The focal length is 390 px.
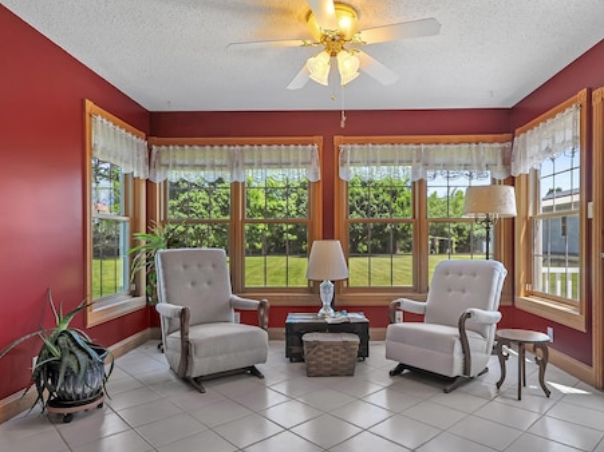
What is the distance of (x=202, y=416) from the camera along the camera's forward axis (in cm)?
239

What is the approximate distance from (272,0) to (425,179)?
2.56m

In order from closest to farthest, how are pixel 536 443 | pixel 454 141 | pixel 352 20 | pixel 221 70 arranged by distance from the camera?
1. pixel 536 443
2. pixel 352 20
3. pixel 221 70
4. pixel 454 141

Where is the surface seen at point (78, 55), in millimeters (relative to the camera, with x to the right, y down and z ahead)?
(-1737, -1329, 3133)

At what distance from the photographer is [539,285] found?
3666mm

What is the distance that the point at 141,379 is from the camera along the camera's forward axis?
309 centimetres

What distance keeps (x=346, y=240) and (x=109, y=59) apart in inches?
108

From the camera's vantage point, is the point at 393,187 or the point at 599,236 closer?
the point at 599,236

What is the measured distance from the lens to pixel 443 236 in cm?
426

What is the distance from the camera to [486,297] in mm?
2963

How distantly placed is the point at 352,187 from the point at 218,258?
1712 mm

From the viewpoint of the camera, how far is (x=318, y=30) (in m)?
2.43

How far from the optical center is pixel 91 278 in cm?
336

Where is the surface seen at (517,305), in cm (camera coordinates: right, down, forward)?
(219, 81, 381)

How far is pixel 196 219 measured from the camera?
4455 millimetres

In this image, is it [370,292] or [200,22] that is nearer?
[200,22]

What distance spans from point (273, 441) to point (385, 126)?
3.36m

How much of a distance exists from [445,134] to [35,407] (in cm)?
430

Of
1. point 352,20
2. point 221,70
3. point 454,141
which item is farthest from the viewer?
point 454,141

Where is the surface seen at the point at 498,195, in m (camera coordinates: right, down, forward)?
(1.66, -0.25, 3.19)

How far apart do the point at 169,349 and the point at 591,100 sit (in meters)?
3.74

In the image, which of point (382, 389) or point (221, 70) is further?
point (221, 70)

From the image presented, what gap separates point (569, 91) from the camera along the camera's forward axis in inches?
123
